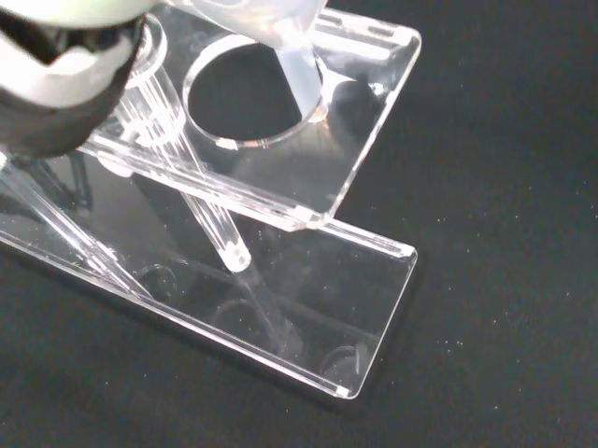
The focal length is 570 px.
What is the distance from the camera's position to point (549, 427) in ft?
0.924

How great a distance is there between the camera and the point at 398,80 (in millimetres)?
175

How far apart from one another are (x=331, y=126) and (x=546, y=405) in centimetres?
20.1

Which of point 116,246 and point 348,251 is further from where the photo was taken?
point 116,246

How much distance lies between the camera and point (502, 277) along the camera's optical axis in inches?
12.71

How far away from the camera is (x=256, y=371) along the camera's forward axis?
317mm

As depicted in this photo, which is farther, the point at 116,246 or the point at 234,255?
the point at 116,246

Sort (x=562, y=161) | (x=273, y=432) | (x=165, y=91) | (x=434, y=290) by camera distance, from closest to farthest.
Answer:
(x=165, y=91) → (x=273, y=432) → (x=434, y=290) → (x=562, y=161)

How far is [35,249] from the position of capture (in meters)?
0.383

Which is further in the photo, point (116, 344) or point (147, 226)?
point (147, 226)

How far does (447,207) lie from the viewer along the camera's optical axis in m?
0.350

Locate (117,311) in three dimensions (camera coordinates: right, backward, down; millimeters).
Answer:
(-112, -350, 53)

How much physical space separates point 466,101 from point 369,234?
4.80 inches

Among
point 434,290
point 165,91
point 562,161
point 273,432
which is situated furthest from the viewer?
point 562,161

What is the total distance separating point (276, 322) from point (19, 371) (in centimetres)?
15.6

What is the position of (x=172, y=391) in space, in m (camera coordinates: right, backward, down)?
(-0.072, -0.319, 0.093)

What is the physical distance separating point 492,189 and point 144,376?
23.4cm

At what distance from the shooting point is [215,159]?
17.3 cm

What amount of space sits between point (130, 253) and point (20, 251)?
0.261 ft

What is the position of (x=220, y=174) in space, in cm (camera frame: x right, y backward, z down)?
(-2.4, -17.0, -1.5)

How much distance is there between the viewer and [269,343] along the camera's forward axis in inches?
12.68

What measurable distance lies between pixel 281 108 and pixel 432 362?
0.209 metres

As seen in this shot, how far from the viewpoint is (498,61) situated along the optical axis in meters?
0.402
